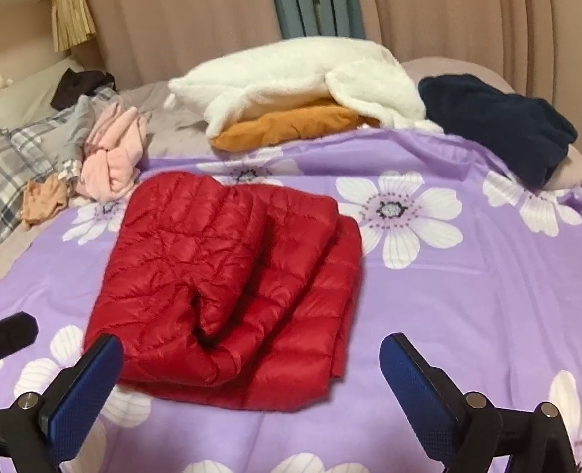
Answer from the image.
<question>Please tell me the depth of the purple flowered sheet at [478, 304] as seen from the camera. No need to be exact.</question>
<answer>About 31 cm.</answer>
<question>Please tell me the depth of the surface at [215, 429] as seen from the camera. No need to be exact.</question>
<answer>About 24 cm.</answer>
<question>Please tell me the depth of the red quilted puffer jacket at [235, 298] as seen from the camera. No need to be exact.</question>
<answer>About 24 cm.</answer>
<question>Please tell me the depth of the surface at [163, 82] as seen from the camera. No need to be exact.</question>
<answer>About 126 cm.</answer>
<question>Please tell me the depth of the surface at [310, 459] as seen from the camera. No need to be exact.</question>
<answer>About 21 cm.</answer>
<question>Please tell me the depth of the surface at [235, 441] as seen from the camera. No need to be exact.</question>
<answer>About 23 cm.</answer>
